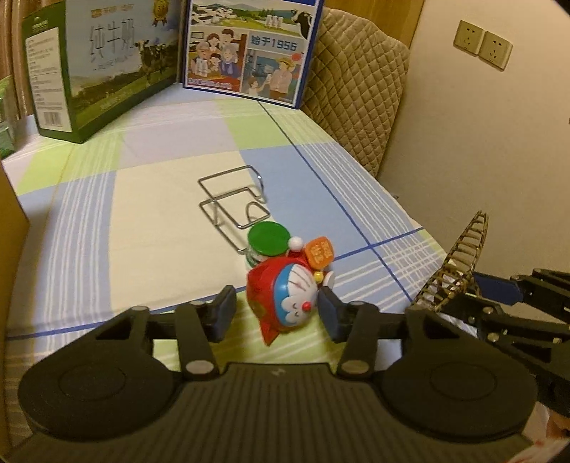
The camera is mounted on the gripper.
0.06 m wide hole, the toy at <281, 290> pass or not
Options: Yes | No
Yes
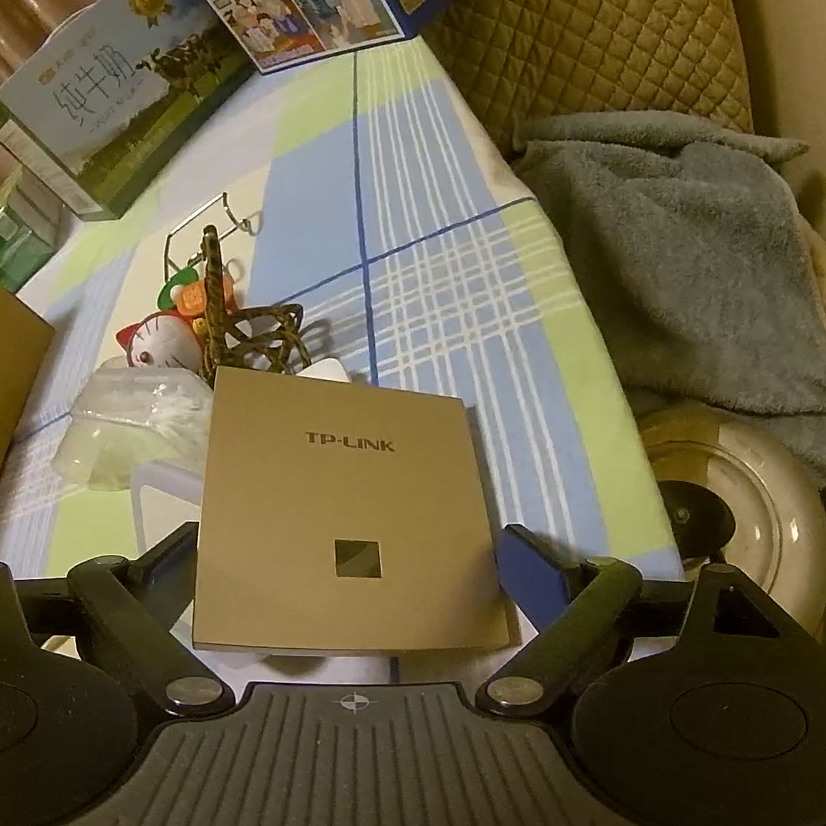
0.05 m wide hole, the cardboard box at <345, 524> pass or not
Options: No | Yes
No
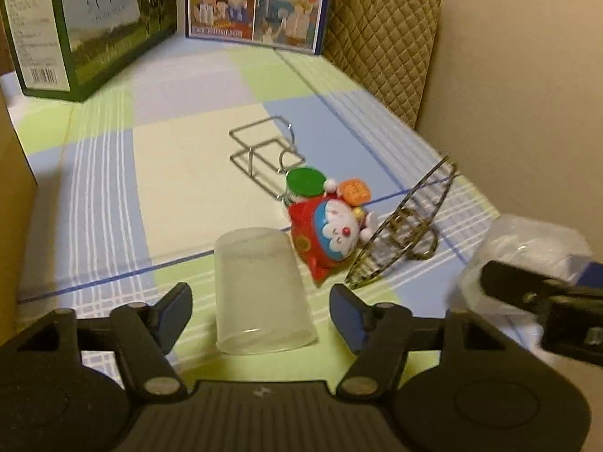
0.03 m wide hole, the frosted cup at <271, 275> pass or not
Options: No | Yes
No
